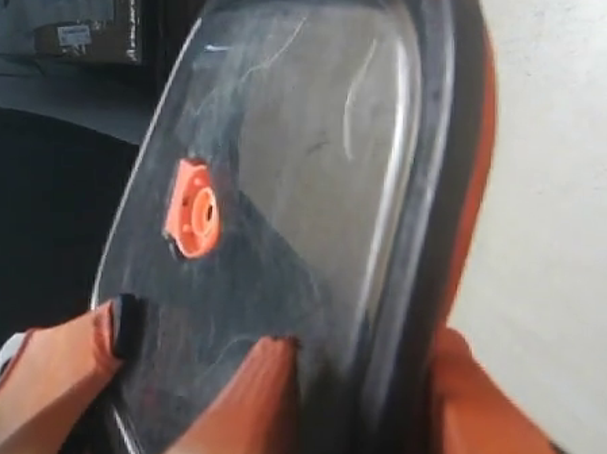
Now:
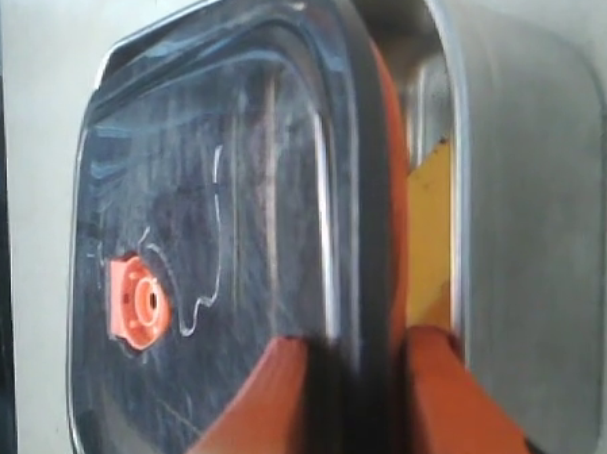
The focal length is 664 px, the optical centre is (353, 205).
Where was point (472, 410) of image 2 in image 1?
on the gripper
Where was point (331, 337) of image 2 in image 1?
moved
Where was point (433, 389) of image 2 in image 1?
on the gripper
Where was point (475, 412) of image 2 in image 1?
on the gripper
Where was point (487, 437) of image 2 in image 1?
on the gripper
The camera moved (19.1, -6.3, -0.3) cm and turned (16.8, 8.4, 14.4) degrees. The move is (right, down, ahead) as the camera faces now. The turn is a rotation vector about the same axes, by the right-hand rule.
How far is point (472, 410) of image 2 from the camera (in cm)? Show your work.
Match in image 1: it moves with the camera, so can't triangulate
Depth: about 8.9 cm
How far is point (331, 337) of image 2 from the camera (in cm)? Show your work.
Match in image 1: it moved, so can't triangulate
Depth: about 9.9 cm
